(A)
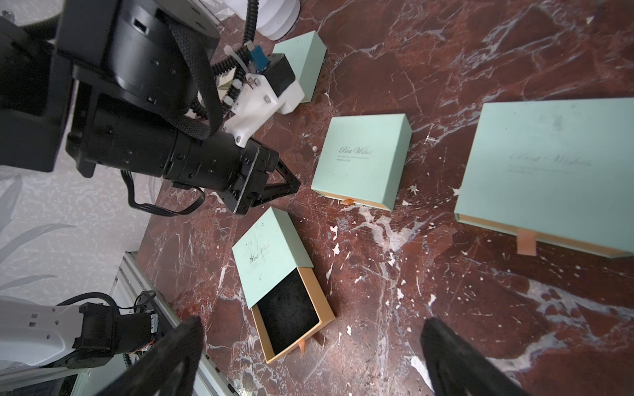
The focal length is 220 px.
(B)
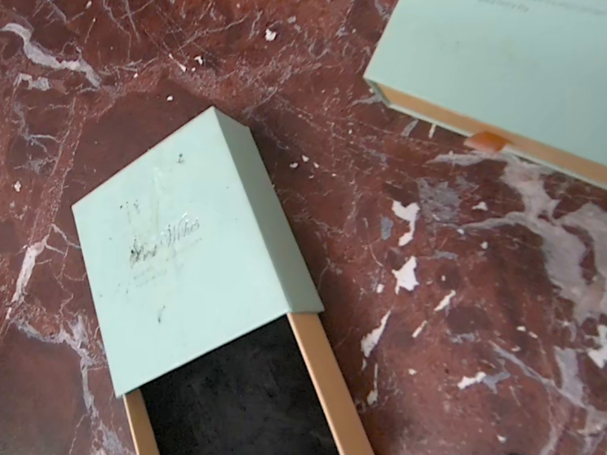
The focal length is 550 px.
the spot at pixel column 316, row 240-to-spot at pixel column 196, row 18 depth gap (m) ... 0.038
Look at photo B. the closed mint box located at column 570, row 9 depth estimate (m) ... 0.190
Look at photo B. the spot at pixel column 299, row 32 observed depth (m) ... 0.266
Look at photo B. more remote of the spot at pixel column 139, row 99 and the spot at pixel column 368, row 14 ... spot at pixel column 139, row 99
